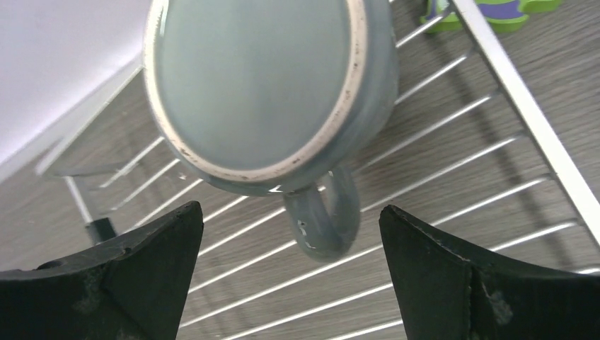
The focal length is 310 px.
The camera sees the surface at 537,92 at a depth of 177 mm.
From the viewpoint of this photo, the surface at 493,306 is 64 mm away.
From the surface at 81,271 to the surface at 493,306 it is 89 mm.
Judging by eye, the surface at 391,194 is 218 mm from the camera.
Taking depth into account, the surface at 244,255 and the surface at 85,188 are 149 mm apart.
The additional distance from the camera to the surface at 244,255, beyond the surface at 81,271, is 210 mm.
